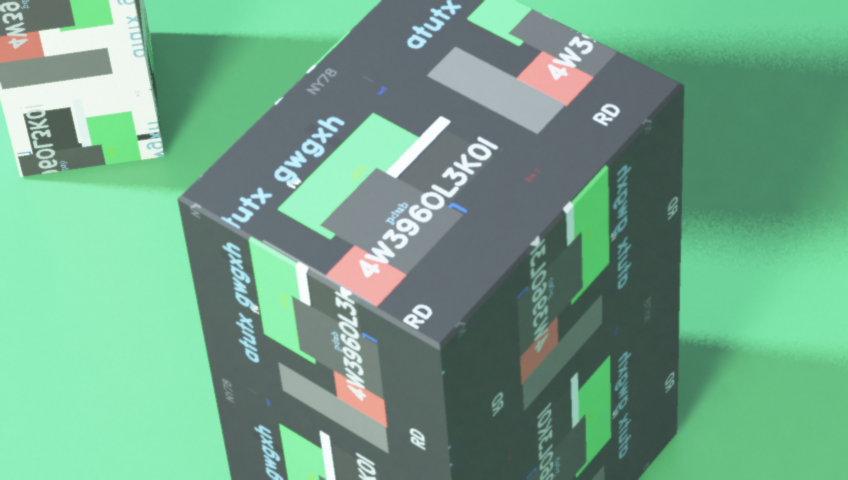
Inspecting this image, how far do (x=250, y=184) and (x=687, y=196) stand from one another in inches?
7.19

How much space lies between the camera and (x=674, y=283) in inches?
24.64

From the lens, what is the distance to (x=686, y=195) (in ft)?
2.36

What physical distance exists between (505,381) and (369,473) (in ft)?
0.14

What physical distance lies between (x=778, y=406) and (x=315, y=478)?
125mm

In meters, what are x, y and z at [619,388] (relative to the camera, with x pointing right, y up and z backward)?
(0.043, -0.033, -0.628)

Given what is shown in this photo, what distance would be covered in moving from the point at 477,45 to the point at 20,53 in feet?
0.52

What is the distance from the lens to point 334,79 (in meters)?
0.58

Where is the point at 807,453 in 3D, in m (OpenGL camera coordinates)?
(0.090, -0.050, -0.668)

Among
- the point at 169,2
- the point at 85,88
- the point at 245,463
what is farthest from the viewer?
the point at 169,2

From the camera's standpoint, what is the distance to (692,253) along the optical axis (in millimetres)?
708

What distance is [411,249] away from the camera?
1.819 ft

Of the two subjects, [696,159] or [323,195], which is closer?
[323,195]

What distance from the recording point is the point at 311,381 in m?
0.58

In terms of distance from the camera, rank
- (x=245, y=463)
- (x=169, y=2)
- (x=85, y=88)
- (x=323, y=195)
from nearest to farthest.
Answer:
(x=323, y=195) < (x=245, y=463) < (x=85, y=88) < (x=169, y=2)

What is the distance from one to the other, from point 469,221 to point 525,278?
0.02 meters

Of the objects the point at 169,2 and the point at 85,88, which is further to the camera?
the point at 169,2

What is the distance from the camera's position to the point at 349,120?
1.892 ft

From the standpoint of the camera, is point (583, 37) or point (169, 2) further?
point (169, 2)

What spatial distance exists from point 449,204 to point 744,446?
0.14 meters

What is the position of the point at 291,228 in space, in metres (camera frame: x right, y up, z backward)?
(-0.026, 0.002, -0.559)

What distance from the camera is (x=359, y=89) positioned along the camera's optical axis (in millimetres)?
582

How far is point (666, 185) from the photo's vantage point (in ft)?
1.95
